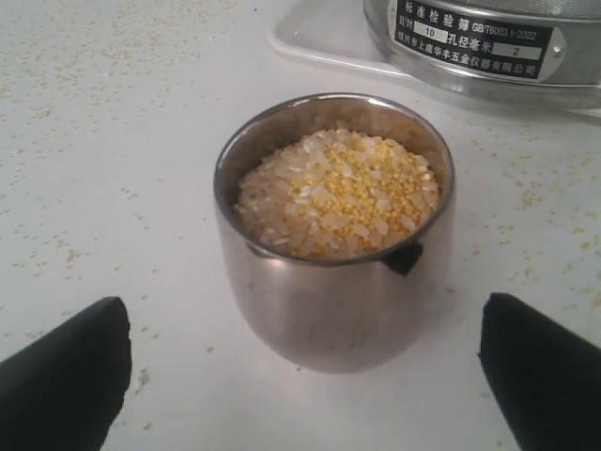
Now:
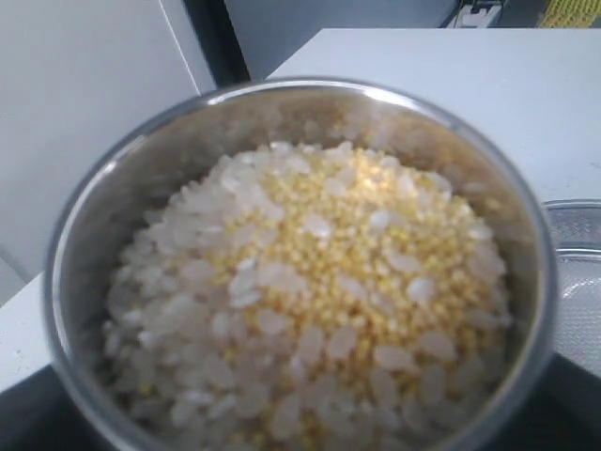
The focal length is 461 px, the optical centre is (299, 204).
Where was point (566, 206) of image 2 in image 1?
out of view
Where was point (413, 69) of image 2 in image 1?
out of view
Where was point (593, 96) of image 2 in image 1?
out of view
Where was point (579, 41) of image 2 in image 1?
out of view
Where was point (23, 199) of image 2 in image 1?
out of view
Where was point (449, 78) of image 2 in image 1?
out of view
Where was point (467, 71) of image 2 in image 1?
out of view
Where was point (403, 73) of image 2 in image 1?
out of view
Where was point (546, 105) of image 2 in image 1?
out of view
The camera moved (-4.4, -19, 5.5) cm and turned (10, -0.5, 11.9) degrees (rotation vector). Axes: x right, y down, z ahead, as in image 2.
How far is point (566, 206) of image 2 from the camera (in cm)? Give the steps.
Match in image 1: out of view, so can't triangulate
Depth: about 30.6 cm
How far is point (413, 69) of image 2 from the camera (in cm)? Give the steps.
Match in image 1: out of view, so can't triangulate
Depth: about 60.5 cm
